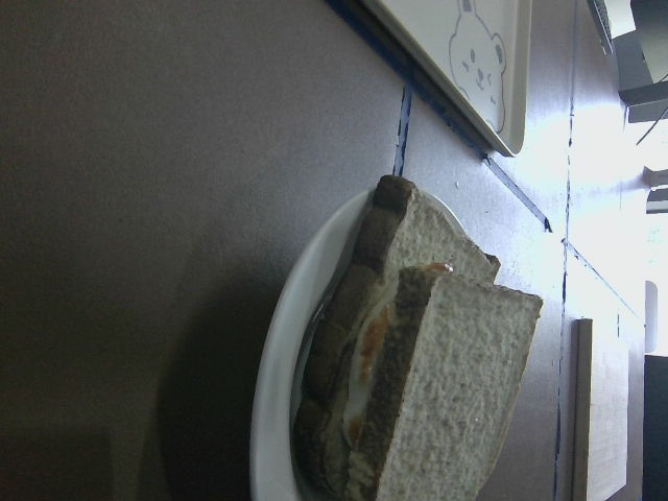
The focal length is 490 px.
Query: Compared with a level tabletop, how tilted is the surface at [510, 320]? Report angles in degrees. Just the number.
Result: 14
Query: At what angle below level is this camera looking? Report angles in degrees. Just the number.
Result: 39
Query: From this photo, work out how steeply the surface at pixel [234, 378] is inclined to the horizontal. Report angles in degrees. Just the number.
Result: 0
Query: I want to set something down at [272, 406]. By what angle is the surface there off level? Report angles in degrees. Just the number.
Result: 11
